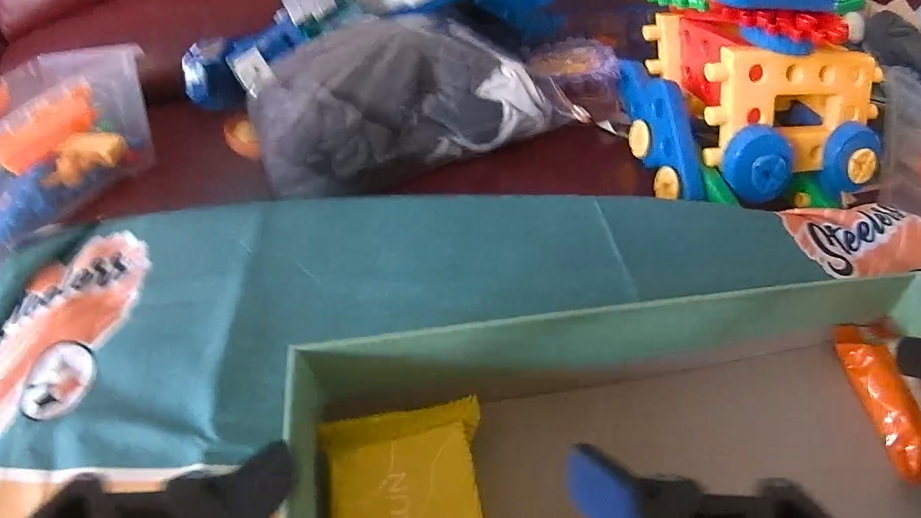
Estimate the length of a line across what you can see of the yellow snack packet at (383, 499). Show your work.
Real size ≈ 5.7 cm
Edge pixels: (330, 504), (477, 492)
Apparent size = √((477 - 330)² + (504 - 492)²) = 147 px
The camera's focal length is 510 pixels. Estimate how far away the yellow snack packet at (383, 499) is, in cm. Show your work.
Distance = focal length · real size / apparent size = 510 · 5.7 / 147 = 19.8 cm
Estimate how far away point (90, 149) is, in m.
0.45
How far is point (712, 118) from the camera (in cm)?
35.0
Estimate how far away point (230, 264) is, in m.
0.30
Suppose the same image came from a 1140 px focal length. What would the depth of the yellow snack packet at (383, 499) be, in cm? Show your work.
Distance = focal length · real size / apparent size = 1140 · 5.7 / 147 = 44.2 cm
